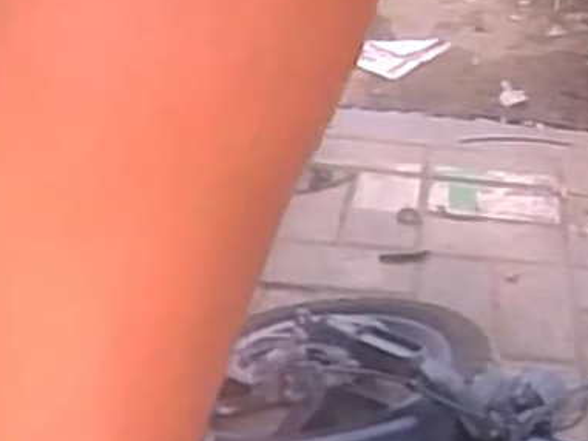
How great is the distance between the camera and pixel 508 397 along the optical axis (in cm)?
92.9

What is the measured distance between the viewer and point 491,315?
4.353 ft

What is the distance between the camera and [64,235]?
219 millimetres

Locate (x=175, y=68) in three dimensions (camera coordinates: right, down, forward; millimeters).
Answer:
(-21, -28, 205)

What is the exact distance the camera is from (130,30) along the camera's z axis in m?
0.20

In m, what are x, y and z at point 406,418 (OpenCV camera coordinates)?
(0.094, 0.163, 0.911)

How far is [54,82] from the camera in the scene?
21.2 centimetres

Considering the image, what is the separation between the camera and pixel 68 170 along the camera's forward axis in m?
0.21

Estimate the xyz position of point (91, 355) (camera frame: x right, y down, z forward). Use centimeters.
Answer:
(-3.9, 2.6, 22.7)

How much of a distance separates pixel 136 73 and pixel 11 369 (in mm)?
66

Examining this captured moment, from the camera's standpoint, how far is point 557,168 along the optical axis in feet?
5.23

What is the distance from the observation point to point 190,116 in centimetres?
20.8

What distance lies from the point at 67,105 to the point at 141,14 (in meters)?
0.02

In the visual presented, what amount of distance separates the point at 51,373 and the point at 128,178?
44 mm

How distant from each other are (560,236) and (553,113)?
46.2cm

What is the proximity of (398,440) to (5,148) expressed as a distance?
73.7 centimetres

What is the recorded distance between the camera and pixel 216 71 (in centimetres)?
20.5

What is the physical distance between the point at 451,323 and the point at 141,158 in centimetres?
88.2
